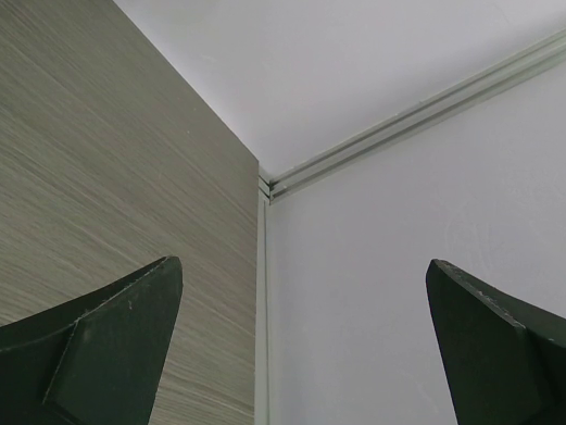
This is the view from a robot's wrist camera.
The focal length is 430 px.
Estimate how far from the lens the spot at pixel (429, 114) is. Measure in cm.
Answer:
66.1 cm
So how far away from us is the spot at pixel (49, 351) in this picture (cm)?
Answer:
7.8 cm
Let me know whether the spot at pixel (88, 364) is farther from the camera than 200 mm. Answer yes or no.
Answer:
No
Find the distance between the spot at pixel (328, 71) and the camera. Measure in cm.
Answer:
62.8 cm
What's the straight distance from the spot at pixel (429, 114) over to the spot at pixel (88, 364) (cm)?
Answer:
66.0 cm
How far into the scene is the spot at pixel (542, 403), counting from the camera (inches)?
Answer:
2.8 in
